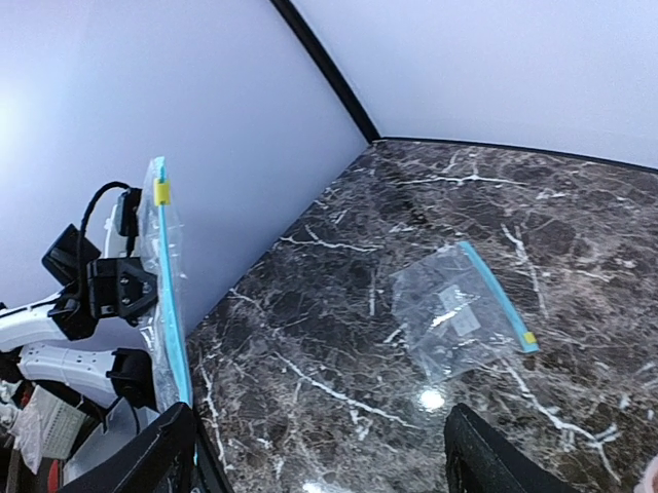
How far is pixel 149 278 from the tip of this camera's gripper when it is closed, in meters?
0.282

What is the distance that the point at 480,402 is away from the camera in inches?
12.56

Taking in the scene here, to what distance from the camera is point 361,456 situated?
0.350 meters

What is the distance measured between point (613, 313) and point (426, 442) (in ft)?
0.807

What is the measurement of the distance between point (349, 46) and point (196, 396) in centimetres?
78.2

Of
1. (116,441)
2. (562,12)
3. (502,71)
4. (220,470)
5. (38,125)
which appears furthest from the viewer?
(116,441)

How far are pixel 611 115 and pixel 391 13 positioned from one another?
1.349 ft

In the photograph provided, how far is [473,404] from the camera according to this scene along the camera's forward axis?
0.322 m

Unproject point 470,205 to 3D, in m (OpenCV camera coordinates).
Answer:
(0.238, -0.065, 0.519)

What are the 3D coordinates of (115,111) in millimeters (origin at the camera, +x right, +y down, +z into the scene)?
(-407, -271, 588)

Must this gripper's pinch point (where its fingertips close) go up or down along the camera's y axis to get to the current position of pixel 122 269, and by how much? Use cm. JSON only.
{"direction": "up", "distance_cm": 2.9}

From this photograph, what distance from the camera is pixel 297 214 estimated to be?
85.6cm

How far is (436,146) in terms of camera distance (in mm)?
683

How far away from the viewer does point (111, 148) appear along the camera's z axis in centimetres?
60.3

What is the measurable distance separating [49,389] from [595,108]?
1.186 metres

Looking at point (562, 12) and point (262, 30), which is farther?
point (262, 30)

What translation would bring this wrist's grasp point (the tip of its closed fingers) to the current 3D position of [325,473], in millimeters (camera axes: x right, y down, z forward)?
(6, 215, 262)

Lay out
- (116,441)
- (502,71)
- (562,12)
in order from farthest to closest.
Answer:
(116,441), (502,71), (562,12)

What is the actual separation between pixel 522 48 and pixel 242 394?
0.690m

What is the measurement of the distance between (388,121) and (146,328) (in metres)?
0.721

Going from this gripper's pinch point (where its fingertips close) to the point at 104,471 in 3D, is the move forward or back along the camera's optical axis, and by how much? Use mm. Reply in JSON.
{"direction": "back", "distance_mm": 39}

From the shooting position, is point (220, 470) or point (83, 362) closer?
point (220, 470)

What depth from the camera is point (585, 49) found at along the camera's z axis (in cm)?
32.6

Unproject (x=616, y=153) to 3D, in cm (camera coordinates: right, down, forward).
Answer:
(45.6, -14.4, 39.5)

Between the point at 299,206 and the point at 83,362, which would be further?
the point at 299,206

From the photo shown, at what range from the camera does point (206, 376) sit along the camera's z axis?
1.986 feet

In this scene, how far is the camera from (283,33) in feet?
2.368
